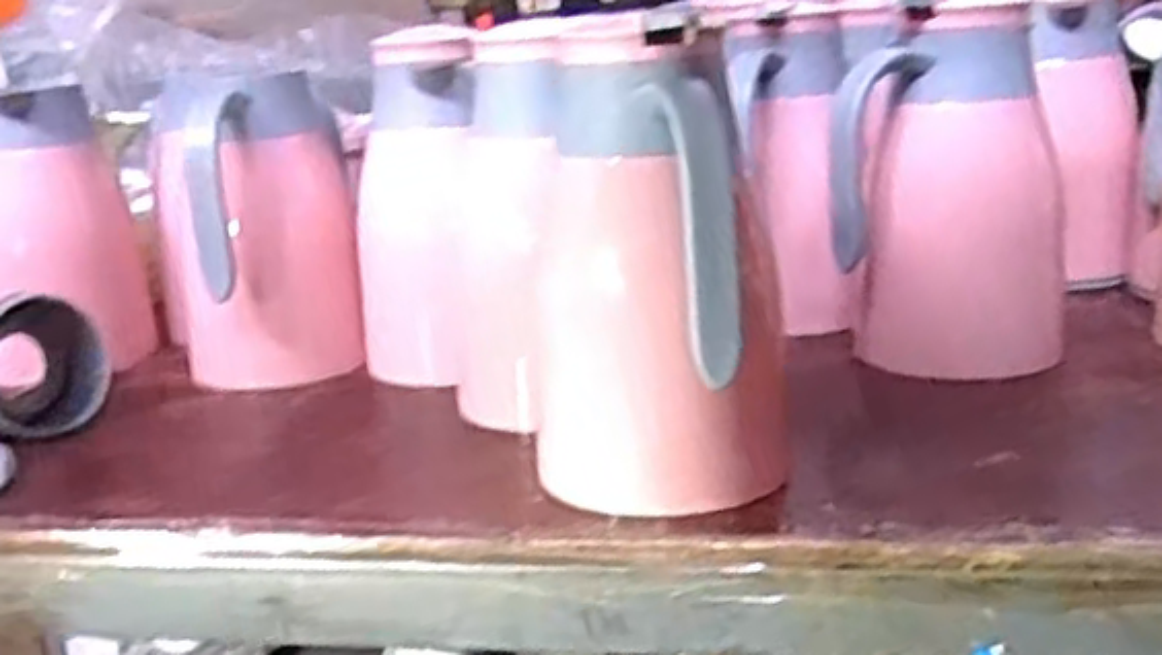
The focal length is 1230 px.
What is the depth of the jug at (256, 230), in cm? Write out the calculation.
Edges: (240, 73), (274, 389)
Physical span ~ 23.2 cm
Span in pixels = sqrt((274 - 240)**2 + (389 - 73)**2) = 318 px
Depth = focal length * physical span / span in pixels = 1230 * 23.2 / 318 = 89.7 cm
